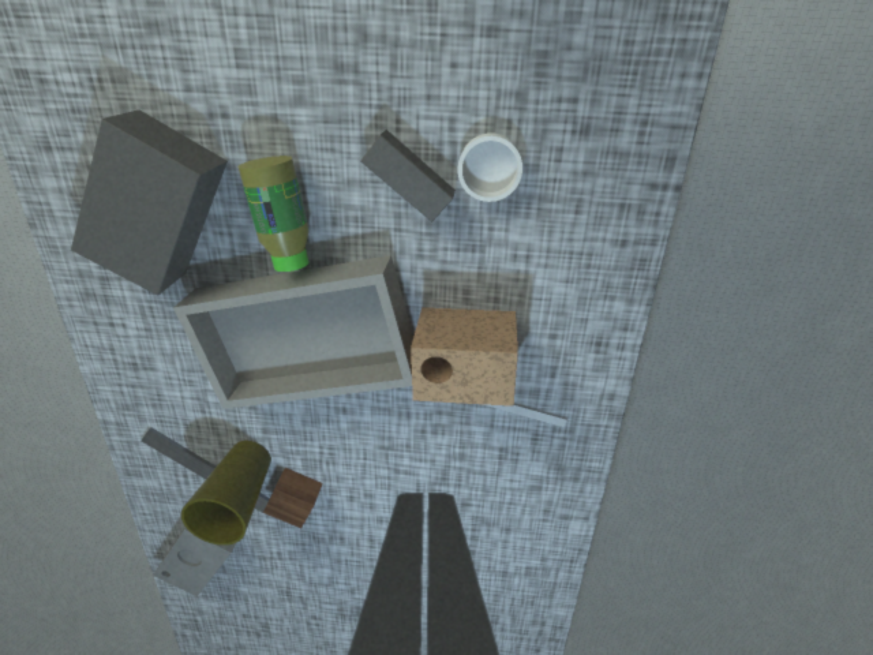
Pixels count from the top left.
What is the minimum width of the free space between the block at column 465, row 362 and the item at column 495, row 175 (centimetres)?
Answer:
approximately 11 centimeters
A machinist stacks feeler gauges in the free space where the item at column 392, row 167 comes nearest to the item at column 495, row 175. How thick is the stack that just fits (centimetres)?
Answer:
approximately 1 centimeter
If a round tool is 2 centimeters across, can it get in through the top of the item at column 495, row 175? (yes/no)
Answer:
yes
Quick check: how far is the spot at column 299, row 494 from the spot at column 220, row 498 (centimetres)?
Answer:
approximately 10 centimeters
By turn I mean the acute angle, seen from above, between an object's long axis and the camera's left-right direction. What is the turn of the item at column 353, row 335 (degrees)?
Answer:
approximately 12°
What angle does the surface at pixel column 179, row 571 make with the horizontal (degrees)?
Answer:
approximately 0°
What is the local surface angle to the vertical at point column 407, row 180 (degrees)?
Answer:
approximately 90°
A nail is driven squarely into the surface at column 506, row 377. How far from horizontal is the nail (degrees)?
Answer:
approximately 90°
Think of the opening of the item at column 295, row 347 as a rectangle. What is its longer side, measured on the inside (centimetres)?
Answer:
approximately 18 centimeters
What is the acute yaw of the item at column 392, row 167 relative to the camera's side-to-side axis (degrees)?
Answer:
approximately 40°
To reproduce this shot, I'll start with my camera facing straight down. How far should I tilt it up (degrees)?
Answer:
approximately 30°
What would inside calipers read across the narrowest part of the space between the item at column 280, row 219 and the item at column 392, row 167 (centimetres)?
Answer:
approximately 6 centimeters
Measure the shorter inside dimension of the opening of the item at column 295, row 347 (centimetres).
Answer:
approximately 10 centimeters
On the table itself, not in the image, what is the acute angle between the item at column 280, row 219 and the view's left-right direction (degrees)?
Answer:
approximately 84°
